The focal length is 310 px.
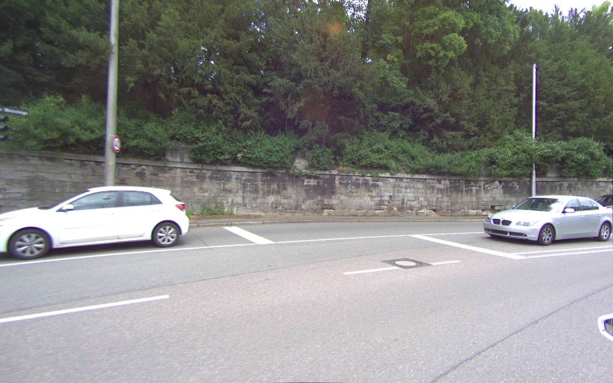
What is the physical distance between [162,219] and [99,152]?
659cm

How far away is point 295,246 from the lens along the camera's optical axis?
8.20m

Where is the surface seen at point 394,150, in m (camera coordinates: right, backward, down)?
(4.59, -16.89, -2.21)

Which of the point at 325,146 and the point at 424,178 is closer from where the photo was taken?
the point at 325,146

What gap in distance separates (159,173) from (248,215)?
411 centimetres

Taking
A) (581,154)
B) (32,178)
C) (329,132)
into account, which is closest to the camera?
(32,178)

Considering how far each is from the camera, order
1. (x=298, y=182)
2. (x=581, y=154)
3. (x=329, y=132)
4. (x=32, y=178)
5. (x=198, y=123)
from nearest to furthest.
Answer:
1. (x=32, y=178)
2. (x=198, y=123)
3. (x=298, y=182)
4. (x=329, y=132)
5. (x=581, y=154)

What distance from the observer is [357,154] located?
16246mm

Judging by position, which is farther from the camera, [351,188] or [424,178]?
[424,178]

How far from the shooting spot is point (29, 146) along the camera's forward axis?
10.9m

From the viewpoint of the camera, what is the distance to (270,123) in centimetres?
1690

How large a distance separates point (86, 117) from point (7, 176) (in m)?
3.11

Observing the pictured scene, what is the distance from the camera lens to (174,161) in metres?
13.6

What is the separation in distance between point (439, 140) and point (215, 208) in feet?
42.0

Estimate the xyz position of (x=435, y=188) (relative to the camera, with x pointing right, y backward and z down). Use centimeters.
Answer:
(709, -1763, -31)

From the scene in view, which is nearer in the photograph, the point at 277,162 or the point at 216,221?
the point at 216,221

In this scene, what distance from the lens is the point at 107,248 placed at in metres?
7.38

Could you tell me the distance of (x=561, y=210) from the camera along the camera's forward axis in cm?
990

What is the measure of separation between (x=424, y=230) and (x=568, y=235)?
4812 millimetres

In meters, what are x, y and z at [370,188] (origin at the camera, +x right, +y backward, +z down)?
(3.24, -16.54, -0.25)

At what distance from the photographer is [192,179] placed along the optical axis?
13.9 metres

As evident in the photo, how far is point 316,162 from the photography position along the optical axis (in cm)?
1577

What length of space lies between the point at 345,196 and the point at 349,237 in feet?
22.0
